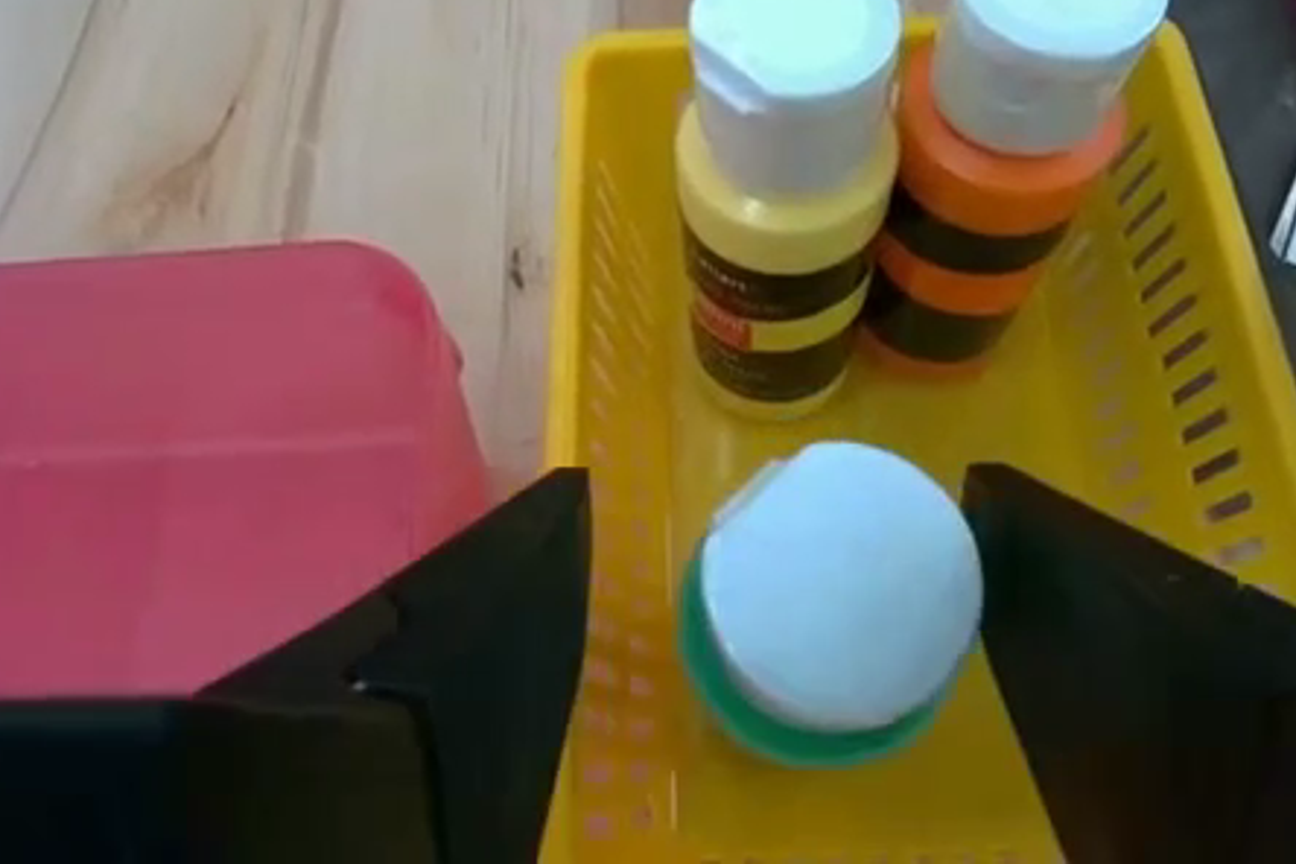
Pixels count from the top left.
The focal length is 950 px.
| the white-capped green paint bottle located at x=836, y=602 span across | 2.6 cm. |
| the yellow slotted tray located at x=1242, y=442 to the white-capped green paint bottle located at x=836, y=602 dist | 9.8 cm. |
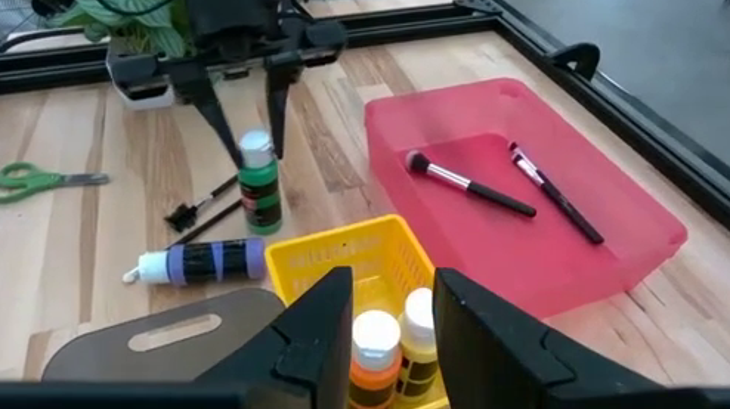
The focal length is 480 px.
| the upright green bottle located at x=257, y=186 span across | 3.2 cm. |
